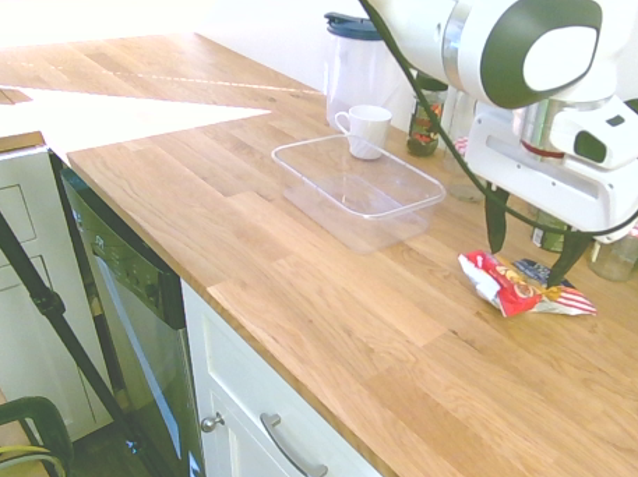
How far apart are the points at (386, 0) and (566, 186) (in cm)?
23.8
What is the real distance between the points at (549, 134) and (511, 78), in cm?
11.1
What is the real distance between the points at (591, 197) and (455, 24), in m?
0.209
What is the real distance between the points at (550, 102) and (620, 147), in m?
0.071
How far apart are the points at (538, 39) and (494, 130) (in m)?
0.187
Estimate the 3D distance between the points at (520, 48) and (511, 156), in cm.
19.0
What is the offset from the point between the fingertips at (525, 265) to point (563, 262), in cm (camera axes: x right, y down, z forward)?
2.1, 0.0, -6.4
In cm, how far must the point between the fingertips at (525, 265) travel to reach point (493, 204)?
8.3
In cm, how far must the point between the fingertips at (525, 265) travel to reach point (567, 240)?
8.6
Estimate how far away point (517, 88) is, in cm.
40.2
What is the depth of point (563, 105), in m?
0.469
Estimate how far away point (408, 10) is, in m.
0.446
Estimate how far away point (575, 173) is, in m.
0.512
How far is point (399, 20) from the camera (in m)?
0.454
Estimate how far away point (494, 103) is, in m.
0.422
